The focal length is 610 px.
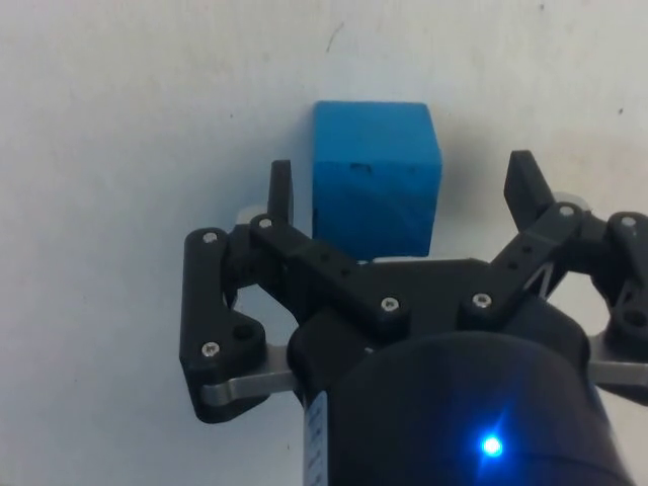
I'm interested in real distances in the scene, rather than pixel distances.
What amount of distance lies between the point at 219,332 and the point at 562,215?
101mm

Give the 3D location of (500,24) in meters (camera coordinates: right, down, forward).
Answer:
(0.069, -0.091, 0.247)

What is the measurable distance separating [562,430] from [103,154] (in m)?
0.245

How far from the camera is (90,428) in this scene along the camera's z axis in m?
0.423

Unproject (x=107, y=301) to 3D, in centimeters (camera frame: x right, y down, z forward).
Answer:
(-12.2, 2.7, 34.8)

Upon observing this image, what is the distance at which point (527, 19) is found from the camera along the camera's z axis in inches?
9.68

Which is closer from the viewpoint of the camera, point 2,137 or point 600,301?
point 2,137

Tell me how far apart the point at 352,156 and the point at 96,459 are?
33.1 cm

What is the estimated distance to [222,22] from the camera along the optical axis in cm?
24.8

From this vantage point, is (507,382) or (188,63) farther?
(188,63)

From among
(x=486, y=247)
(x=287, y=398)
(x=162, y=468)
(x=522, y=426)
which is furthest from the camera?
(x=162, y=468)

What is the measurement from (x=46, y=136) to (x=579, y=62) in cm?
23.5

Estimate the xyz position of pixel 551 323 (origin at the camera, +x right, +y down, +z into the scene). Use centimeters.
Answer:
(5.0, 1.5, 13.8)

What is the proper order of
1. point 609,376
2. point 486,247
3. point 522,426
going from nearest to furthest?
point 522,426 → point 609,376 → point 486,247

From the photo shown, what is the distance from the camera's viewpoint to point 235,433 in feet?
1.395

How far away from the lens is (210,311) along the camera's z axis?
5.94 inches

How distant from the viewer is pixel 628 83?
26.2 centimetres

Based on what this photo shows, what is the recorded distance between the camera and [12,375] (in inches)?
15.33

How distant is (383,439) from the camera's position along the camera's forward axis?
0.342ft

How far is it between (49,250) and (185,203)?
0.082m

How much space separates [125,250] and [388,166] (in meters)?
0.162

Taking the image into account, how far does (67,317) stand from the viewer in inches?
14.02

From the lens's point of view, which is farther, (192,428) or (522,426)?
(192,428)
